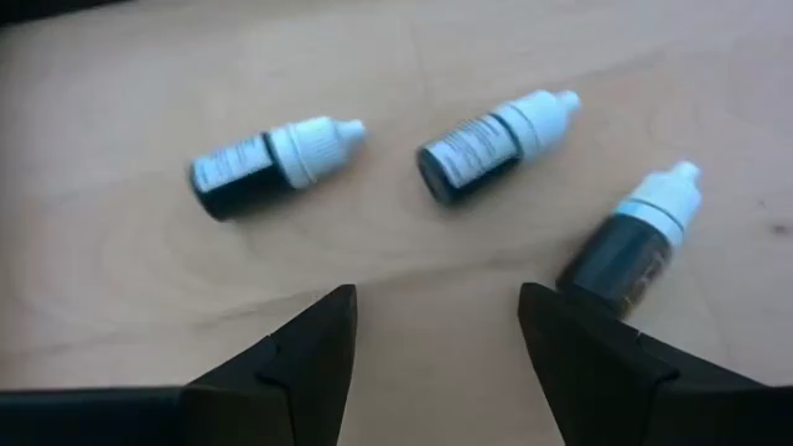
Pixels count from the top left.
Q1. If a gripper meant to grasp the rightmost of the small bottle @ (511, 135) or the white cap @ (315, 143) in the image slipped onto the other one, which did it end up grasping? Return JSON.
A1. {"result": "the white cap"}

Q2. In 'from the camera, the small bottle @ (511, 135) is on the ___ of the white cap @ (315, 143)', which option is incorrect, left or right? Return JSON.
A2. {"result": "left"}

